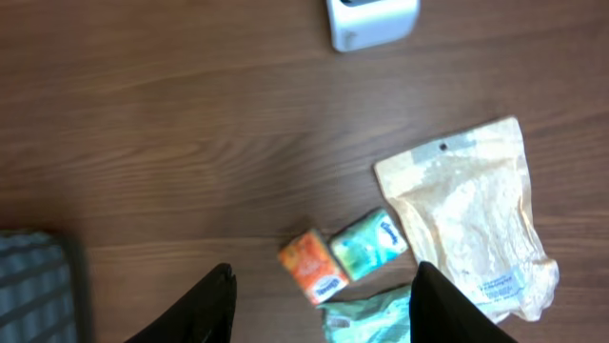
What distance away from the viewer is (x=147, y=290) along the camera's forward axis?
40.0 cm

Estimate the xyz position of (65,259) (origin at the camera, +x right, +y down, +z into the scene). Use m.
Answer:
(-0.284, 0.103, 0.361)

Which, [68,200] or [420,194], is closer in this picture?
[420,194]

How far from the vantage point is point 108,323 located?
1.330ft

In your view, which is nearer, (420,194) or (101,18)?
(420,194)

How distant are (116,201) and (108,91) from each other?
0.143 metres

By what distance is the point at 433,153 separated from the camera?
0.347m

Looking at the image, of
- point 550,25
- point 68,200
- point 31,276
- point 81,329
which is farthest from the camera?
point 68,200

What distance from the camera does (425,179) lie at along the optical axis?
0.350 metres

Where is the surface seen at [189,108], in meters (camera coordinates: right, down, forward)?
(-0.146, -0.081, 0.390)

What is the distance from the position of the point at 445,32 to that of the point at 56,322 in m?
0.551

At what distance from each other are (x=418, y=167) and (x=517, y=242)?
136 millimetres

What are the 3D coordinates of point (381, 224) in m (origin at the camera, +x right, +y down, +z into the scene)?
(0.085, 0.058, 0.348)

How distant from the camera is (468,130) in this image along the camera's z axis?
36.1 centimetres

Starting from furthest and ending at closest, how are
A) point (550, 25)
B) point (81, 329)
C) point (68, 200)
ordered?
1. point (68, 200)
2. point (81, 329)
3. point (550, 25)

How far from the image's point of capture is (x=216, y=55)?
1.266 ft

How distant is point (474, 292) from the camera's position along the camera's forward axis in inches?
13.33

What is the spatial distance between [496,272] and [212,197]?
0.339 metres

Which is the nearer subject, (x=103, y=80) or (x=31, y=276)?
(x=31, y=276)

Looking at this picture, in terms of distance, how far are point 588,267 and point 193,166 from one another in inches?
19.18

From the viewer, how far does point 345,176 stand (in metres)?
0.376

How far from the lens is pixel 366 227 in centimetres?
34.8

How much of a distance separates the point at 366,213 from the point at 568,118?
0.257 m
